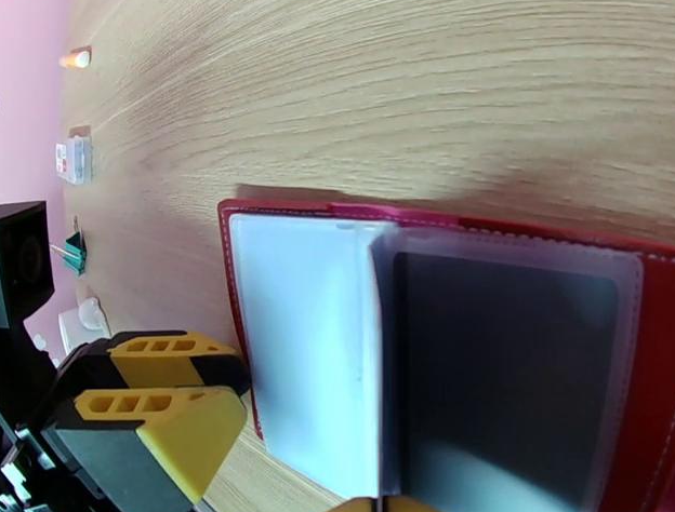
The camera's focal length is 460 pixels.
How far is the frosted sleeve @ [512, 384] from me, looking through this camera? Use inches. 3.5
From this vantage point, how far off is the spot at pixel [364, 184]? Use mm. 123
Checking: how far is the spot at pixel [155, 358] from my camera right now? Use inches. 6.9
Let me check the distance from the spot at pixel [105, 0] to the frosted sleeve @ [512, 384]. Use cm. 39.9
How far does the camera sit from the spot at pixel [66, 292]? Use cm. 57.3
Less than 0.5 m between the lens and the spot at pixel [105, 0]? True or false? true
